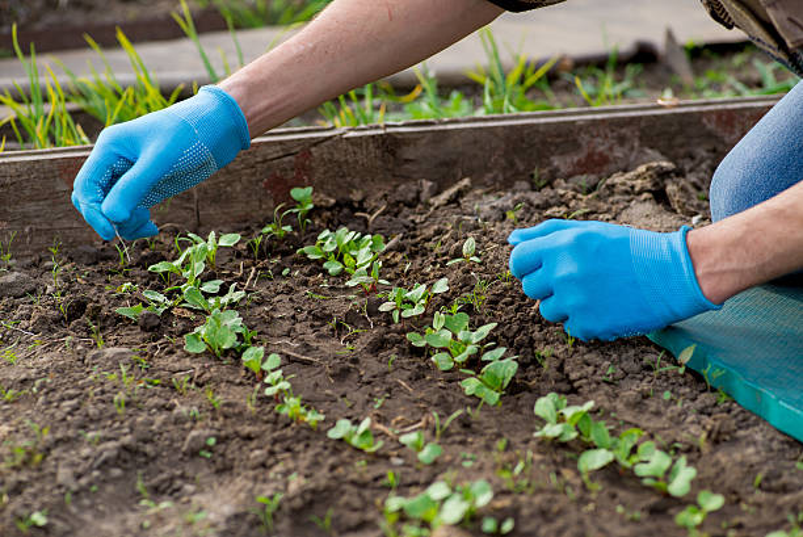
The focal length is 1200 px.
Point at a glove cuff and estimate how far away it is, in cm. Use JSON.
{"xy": [669, 277], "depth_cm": 92.1}
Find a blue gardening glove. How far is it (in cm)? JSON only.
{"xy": [608, 276], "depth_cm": 93.9}
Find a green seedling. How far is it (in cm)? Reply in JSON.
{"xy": [437, 506], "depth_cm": 80.3}
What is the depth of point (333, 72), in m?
1.06
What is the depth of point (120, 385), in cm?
91.8
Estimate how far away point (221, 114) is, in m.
1.04
